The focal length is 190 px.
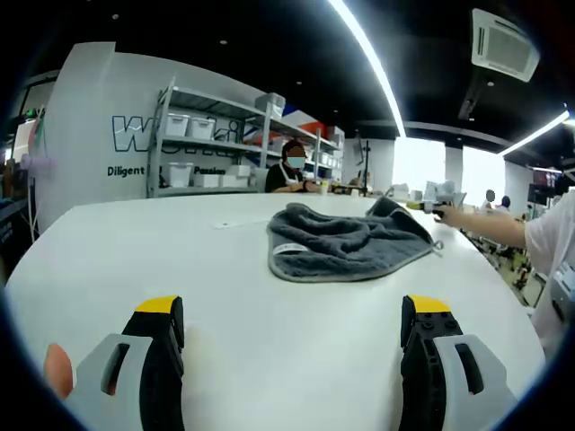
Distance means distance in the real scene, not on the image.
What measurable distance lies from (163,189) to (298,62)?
8.977 ft

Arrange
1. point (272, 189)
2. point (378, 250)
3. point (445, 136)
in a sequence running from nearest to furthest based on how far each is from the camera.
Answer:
point (378, 250)
point (272, 189)
point (445, 136)

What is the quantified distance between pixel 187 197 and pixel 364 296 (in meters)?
0.91

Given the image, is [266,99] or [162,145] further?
[266,99]

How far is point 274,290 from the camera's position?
0.615 feet

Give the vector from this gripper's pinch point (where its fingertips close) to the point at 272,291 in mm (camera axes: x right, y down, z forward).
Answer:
(-17, 28, 62)

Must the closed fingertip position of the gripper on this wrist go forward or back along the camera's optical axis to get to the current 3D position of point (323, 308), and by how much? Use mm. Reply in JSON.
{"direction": "forward", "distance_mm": 37}

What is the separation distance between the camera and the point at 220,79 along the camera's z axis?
7.874 ft

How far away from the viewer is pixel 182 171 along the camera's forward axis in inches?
75.02

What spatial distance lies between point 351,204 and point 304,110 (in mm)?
4134

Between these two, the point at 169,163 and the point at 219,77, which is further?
the point at 219,77

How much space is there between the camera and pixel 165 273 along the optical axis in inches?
7.15

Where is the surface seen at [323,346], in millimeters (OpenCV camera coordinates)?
(24, 94, 113)

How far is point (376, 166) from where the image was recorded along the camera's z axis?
5815mm

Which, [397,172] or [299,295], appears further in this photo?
[397,172]

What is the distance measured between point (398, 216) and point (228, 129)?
118.07 inches

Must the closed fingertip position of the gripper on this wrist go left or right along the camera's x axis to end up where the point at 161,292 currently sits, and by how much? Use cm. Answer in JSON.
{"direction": "left", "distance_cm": 12.6}

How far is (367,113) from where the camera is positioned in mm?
4365

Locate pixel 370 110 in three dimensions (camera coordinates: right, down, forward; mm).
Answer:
(2088, -2758, 4157)

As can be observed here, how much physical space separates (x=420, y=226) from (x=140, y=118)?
111.84 inches

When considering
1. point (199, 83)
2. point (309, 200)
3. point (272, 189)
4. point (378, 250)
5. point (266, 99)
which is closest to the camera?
point (378, 250)

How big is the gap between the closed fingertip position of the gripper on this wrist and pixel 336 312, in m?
0.07

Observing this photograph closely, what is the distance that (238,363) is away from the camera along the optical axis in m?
0.09

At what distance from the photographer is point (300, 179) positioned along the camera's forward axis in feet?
6.01

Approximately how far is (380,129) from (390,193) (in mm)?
3398

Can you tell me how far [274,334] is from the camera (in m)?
0.12

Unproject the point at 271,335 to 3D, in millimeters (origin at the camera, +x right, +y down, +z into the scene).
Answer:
(-15, 90, 122)
